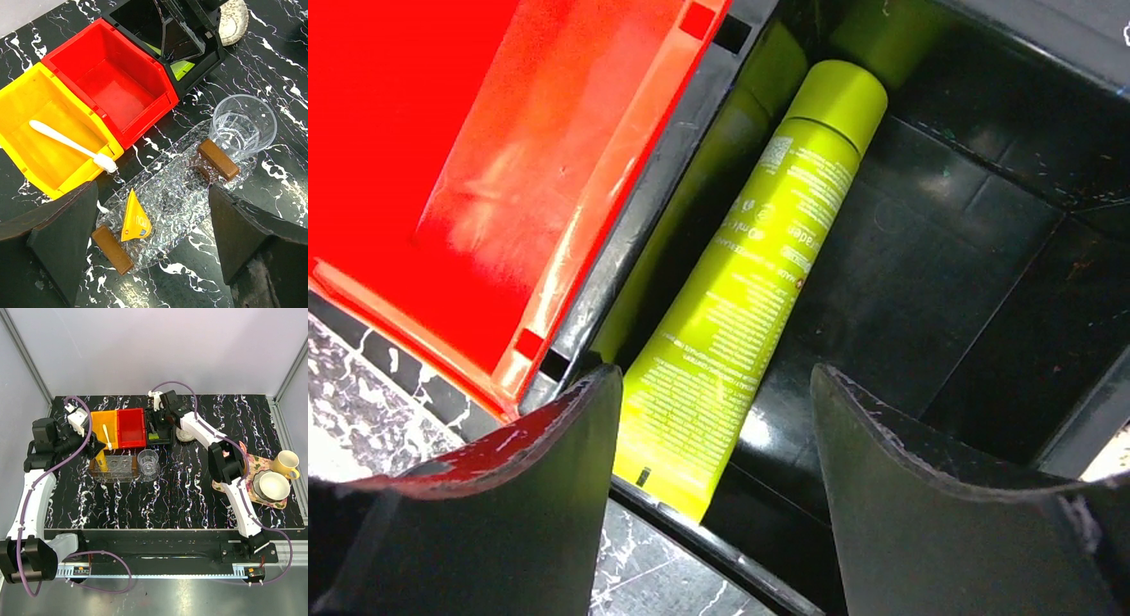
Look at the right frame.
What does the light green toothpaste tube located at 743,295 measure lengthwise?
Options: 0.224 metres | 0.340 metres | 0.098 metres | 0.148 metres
0.148 metres
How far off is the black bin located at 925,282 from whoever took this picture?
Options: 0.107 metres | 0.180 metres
0.180 metres
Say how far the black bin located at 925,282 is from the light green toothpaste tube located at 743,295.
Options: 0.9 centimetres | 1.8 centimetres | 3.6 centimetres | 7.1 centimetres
7.1 centimetres
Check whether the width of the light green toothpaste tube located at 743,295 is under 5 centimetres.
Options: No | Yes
Yes
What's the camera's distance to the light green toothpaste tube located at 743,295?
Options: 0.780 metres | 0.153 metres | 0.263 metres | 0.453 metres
0.153 metres
